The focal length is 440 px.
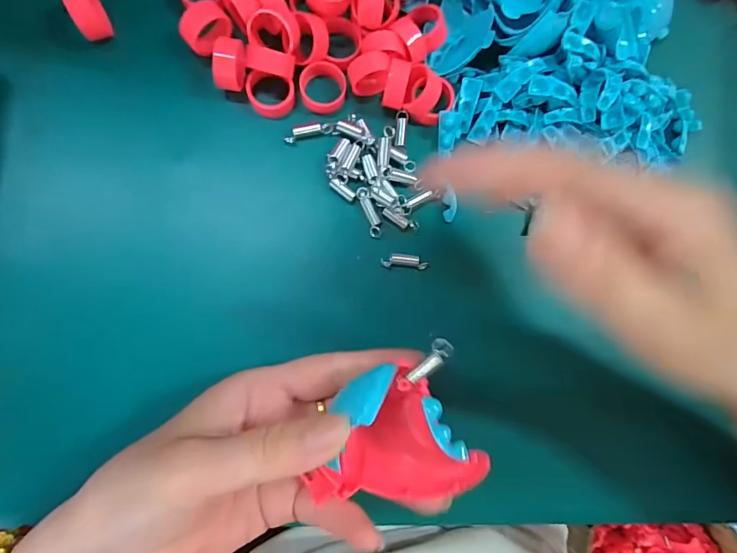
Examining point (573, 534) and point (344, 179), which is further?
point (573, 534)

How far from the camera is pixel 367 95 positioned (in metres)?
0.254

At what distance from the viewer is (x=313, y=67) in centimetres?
24.5

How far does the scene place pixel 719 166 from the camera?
0.278 m

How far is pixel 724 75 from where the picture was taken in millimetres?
280

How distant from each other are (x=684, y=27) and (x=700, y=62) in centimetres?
2.5

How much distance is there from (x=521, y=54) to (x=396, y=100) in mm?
76

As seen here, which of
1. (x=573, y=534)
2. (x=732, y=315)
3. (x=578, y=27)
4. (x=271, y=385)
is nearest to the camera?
(x=732, y=315)

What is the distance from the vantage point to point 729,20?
0.916ft

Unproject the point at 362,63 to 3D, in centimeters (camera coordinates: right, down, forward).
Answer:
(-0.3, -11.7, 23.9)

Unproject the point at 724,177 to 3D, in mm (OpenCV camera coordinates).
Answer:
(236, -66, 275)

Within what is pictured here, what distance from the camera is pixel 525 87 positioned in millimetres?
235

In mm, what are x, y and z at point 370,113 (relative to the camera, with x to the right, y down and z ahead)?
(2, -95, 254)

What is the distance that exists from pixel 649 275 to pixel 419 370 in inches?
3.62

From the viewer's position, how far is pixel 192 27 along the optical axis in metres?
0.228

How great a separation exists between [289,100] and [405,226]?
0.096 m

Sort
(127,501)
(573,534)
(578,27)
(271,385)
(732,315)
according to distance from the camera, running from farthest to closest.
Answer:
(573,534), (578,27), (271,385), (127,501), (732,315)

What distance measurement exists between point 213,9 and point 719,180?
32.4cm

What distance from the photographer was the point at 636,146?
246mm

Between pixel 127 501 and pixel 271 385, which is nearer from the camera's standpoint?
pixel 127 501

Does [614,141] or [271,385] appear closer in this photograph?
[271,385]

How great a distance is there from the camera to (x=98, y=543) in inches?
6.66

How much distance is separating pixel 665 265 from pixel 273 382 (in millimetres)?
158
